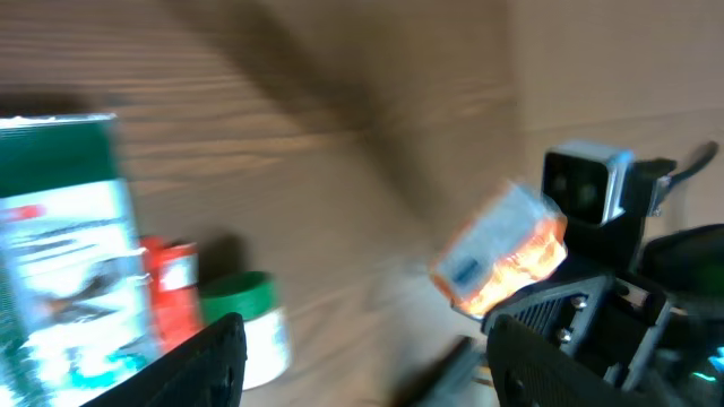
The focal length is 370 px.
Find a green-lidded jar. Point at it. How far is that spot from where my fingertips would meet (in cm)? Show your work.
Where the fingertips would meet: at (361, 333), depth ≈ 9.5 cm
Green-lidded jar: at (242, 293), depth ≈ 29.5 cm
Ahead = object depth - fingertip depth = 29.5 - 9.5 = 20.0 cm
Right of the fingertips ≈ -9.7 cm
Down from the fingertips ≈ 3.8 cm
Straight-line distance = √(ahead² + right² + down²) = √(20.0² + (-9.7)² + 3.8²) = 22.6 cm
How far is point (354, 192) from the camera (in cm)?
46.9
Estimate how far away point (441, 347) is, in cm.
62.0
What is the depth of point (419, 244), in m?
0.570
